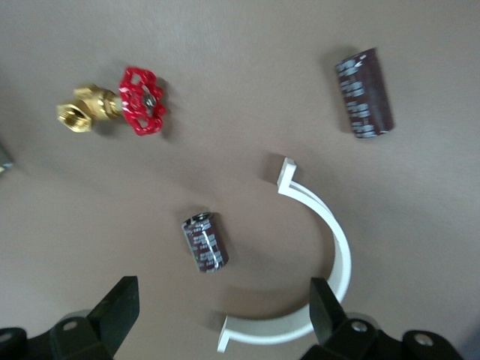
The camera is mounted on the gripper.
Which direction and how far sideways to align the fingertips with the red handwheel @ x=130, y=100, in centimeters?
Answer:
6.8 centimeters left
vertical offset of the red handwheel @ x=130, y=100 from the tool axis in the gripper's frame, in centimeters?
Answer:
11.6 centimeters up
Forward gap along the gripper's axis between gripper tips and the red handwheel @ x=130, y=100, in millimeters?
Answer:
49 millimeters
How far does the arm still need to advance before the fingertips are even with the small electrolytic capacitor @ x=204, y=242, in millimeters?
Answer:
89 millimeters
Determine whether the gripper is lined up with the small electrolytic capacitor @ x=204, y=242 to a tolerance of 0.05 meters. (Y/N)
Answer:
Y
